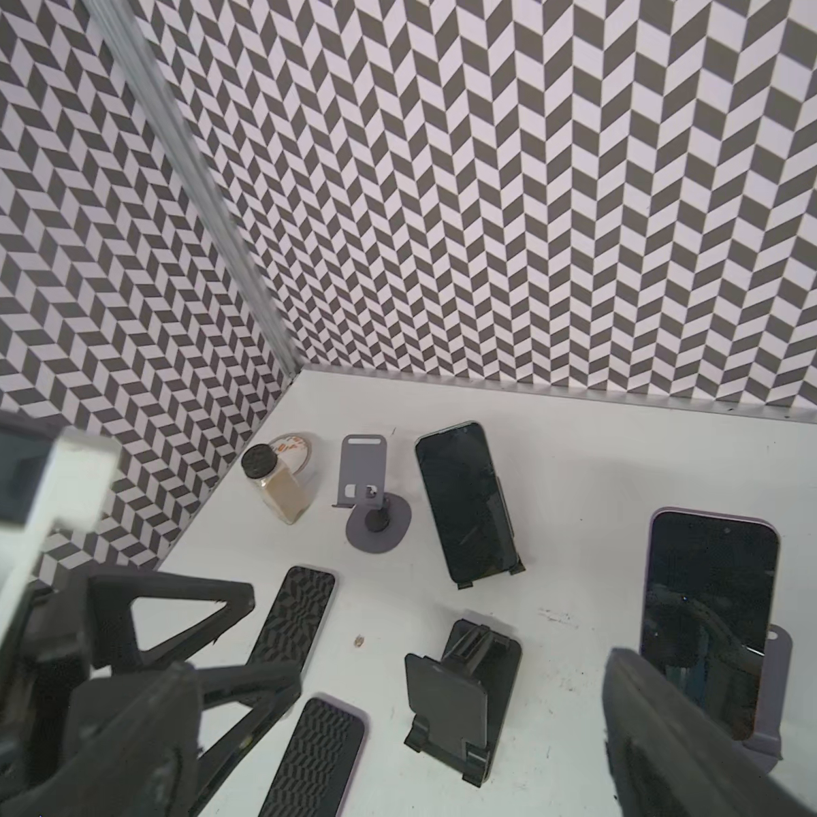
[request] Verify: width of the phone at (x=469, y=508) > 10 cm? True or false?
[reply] false
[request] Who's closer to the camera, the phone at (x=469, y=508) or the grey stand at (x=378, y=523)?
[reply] the phone
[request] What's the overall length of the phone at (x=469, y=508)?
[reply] ~14.3 cm
